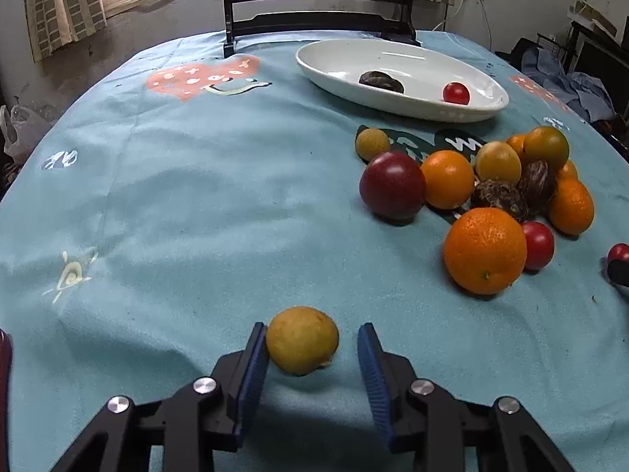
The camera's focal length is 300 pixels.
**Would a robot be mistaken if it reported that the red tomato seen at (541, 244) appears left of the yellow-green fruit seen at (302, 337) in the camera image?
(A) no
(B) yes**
(B)

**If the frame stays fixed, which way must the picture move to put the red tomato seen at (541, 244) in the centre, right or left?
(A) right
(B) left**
(B)

